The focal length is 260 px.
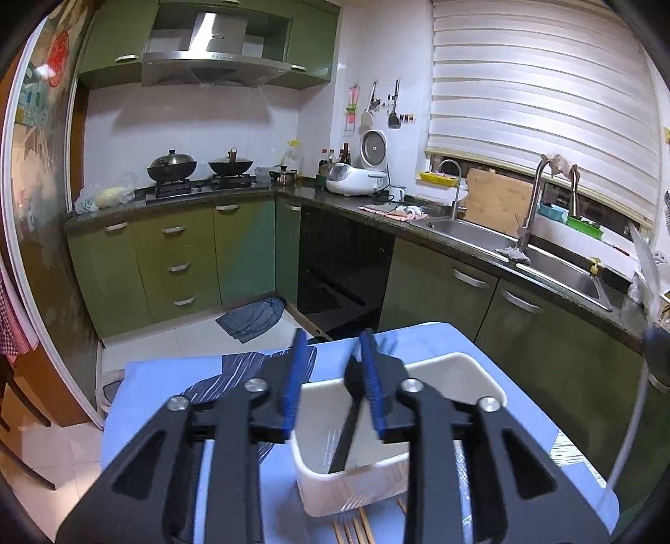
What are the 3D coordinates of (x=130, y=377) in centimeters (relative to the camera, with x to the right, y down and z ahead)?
(-30.7, 15.7, 27.8)

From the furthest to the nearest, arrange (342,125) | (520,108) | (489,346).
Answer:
(342,125), (520,108), (489,346)

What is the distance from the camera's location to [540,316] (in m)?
0.54

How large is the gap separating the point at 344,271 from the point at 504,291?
70.4cm

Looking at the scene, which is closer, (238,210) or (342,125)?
(238,210)

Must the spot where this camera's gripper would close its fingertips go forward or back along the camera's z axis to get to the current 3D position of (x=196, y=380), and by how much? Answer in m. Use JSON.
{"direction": "forward", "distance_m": 0.174}

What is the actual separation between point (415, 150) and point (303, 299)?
109.7cm

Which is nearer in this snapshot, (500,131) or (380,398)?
(380,398)

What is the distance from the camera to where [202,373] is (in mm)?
319

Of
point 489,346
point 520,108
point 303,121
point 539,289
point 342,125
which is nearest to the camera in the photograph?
point 539,289

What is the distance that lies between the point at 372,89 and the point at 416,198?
2.715ft

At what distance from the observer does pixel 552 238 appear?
85.0 cm

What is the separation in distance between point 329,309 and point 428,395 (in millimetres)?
1269

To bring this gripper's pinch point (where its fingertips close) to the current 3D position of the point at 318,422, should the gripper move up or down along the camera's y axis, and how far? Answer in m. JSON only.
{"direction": "down", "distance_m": 0.067}

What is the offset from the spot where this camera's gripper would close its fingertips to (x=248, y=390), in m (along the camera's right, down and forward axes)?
(-0.026, 0.002, -0.059)

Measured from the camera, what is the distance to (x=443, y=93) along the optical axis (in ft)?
3.69

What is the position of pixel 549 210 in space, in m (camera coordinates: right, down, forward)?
(0.986, -0.291, 0.839)

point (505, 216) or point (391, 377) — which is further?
point (505, 216)

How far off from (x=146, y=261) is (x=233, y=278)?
1.881ft

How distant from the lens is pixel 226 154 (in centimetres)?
164.4

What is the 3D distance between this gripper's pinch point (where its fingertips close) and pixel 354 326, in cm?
110.4

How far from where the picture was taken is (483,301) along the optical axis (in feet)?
2.25

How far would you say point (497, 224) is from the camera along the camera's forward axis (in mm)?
999

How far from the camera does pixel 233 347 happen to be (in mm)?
1341

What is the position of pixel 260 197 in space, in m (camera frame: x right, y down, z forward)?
(-0.426, -0.448, 1.426)

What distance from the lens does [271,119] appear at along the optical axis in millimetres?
1751

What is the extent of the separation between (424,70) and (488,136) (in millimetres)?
558
